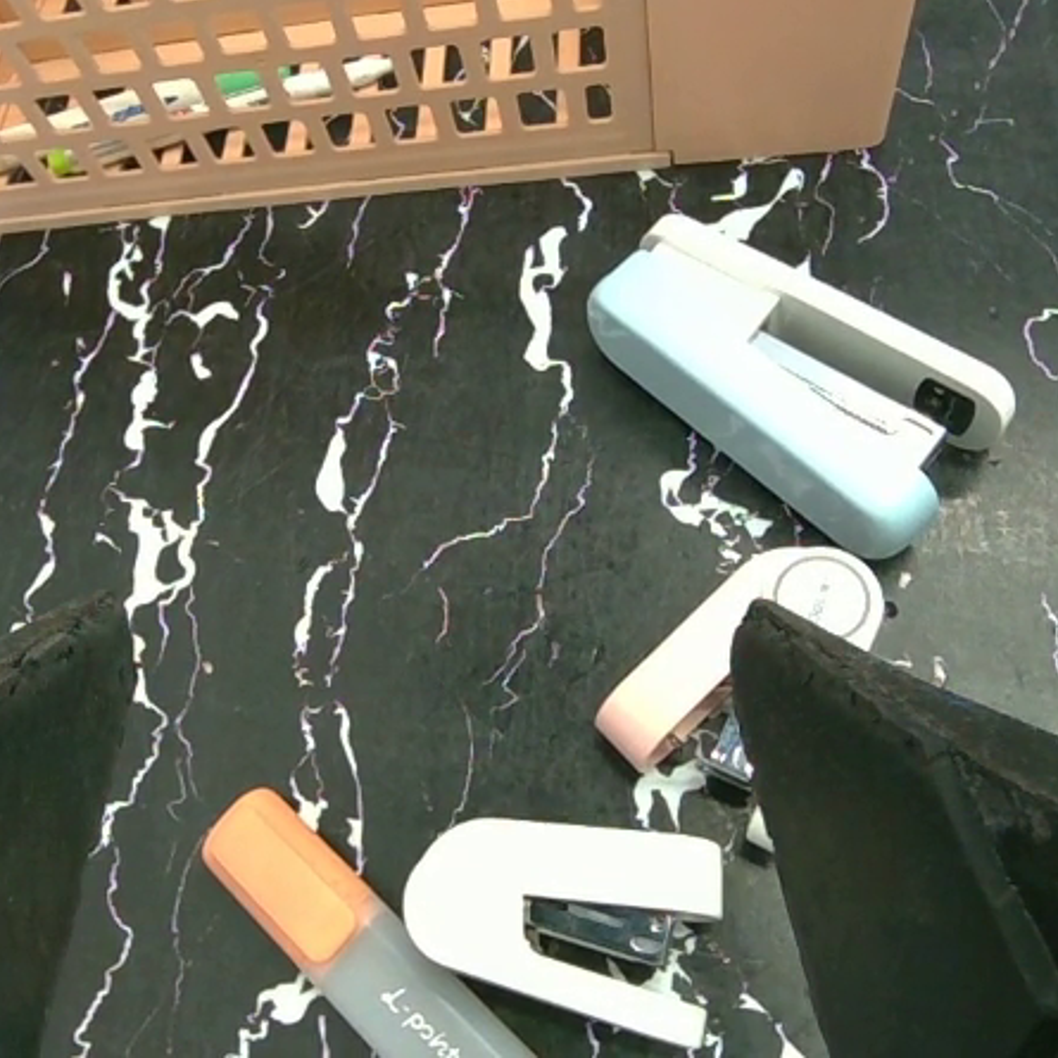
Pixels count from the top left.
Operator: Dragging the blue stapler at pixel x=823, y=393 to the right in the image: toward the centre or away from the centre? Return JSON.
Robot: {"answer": "away from the centre"}
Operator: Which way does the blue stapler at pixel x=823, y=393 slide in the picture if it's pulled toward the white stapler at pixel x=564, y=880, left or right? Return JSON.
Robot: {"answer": "left"}
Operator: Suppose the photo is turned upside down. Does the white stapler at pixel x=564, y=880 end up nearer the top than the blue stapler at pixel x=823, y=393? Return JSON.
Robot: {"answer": "yes"}
